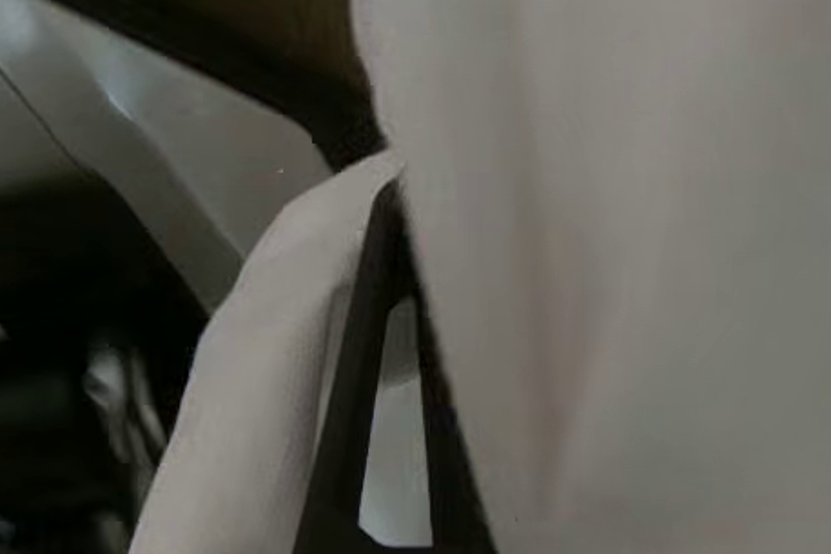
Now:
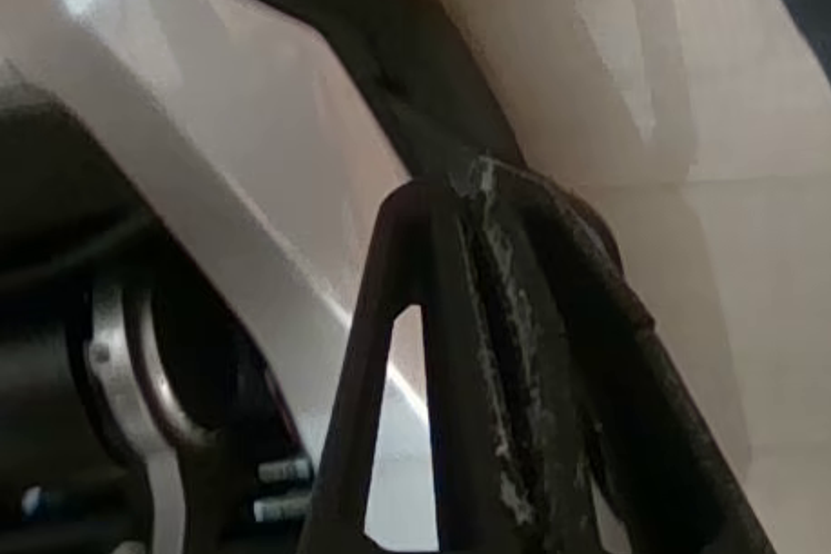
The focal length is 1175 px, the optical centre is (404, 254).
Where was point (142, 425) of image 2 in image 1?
[131, 444]
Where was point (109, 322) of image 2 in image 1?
[106, 361]
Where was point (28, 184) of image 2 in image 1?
[63, 242]
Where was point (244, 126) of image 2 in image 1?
[244, 196]
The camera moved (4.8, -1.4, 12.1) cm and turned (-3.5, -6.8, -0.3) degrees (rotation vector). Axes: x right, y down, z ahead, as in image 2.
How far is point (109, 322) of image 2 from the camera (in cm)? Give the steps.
Match in image 1: (106, 361)
Lens distortion: small
Without the rotation = (106, 361) rotated by (3.5, 6.8, 0.3) degrees = (251, 286)
Disparity in x = 251 - 109 = 142 px
Pixels from centre = 251 - 404 = -153 px
Depth = (focal length * move right - pixels from centre * move ahead) / disparity = (1175 * 4.8 - (-153) * 12.1) / 142 = (5640 - (-1851.3)) / 142 = 7491.3 / 142 = 52.8 cm
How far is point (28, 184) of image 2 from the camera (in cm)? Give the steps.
Match in image 1: (63, 242)
Lens distortion: small
Without the rotation = (63, 242) rotated by (3.5, 6.8, 0.3) degrees = (209, 170)
Disparity in x = 209 - 28 = 181 px
Pixels from centre = 209 - 404 = -195 px
Depth = (focal length * move right - pixels from centre * move ahead) / disparity = (1175 * 4.8 - (-195) * 12.1) / 181 = (5640 - (-2359.5)) / 181 = 7999.5 / 181 = 44.2 cm
